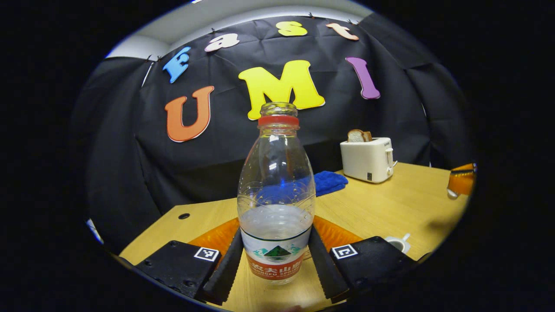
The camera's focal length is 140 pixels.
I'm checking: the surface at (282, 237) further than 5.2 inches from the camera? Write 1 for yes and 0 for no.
0
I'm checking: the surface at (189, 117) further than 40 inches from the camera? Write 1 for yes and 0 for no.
0
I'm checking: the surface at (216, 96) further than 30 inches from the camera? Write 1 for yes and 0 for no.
0
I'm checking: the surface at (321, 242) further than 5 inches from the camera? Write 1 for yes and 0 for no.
0
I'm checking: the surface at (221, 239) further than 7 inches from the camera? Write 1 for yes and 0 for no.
0
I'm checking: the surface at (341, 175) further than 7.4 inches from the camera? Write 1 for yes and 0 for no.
1
